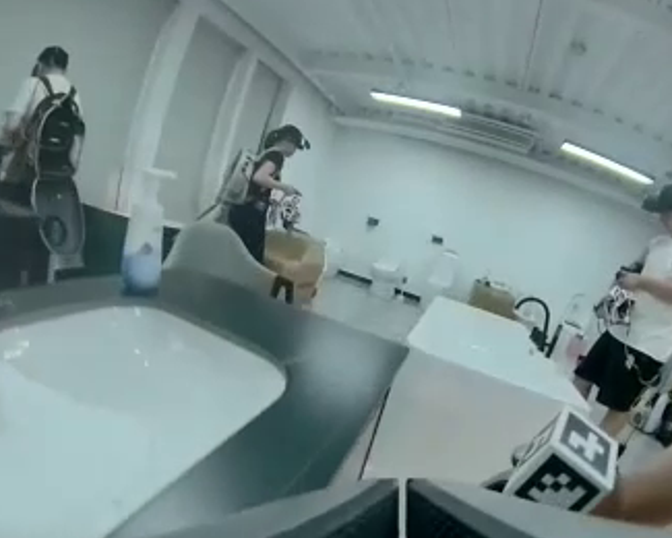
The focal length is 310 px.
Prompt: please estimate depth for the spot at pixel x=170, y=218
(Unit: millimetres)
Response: 3318 millimetres

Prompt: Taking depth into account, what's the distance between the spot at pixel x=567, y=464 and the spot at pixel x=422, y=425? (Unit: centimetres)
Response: 104.8 centimetres

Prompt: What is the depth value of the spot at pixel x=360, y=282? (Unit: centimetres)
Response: 493.3 centimetres

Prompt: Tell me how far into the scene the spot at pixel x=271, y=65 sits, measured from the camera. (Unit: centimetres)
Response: 365.5 centimetres

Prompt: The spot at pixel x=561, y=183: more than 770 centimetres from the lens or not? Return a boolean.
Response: false

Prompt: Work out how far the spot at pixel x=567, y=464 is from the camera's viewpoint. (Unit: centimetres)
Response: 15.7 centimetres

